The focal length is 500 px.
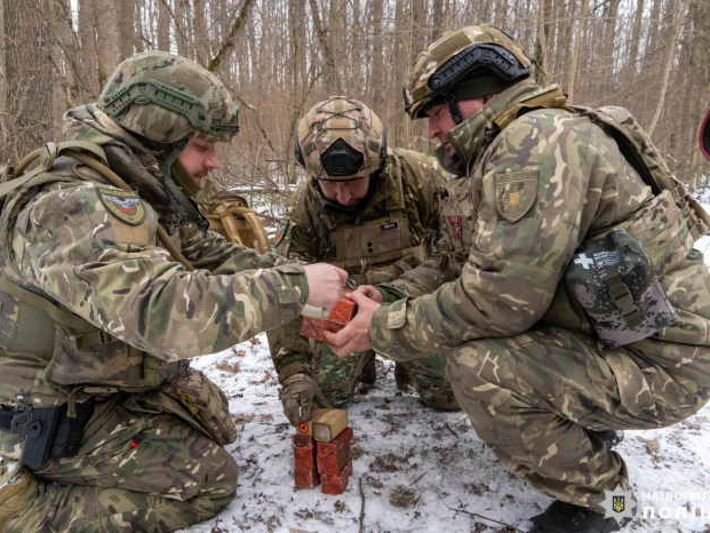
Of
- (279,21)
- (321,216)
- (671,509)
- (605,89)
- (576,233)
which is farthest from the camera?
(605,89)

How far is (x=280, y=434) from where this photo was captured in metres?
3.02

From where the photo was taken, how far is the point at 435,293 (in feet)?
7.29

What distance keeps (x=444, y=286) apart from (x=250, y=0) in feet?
24.2

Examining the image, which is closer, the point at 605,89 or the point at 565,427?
the point at 565,427

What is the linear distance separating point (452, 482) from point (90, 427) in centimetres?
173

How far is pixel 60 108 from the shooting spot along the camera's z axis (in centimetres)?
1142

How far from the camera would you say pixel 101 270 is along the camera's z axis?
1.64 metres

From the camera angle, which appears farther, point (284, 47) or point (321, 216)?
point (284, 47)

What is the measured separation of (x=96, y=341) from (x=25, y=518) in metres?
0.81

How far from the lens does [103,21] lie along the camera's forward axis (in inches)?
289

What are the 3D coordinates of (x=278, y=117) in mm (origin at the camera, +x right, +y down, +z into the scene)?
(-1455, -2838, 9519)

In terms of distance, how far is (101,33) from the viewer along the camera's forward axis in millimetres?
7325

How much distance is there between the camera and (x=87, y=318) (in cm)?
174

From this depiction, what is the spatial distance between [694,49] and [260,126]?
1134 centimetres

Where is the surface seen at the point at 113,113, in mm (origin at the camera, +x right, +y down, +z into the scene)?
(-1059, -670, 2207)

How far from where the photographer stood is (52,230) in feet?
5.71

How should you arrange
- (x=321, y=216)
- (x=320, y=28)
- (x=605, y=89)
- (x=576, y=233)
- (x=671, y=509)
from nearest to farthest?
(x=576, y=233) < (x=671, y=509) < (x=321, y=216) < (x=320, y=28) < (x=605, y=89)

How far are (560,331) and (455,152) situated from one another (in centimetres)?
98

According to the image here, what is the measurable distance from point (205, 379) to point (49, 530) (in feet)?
3.21

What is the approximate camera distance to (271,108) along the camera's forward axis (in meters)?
9.33

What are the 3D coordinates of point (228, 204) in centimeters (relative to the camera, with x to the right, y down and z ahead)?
(-121, -60, 479)

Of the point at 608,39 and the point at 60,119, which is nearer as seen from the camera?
the point at 60,119
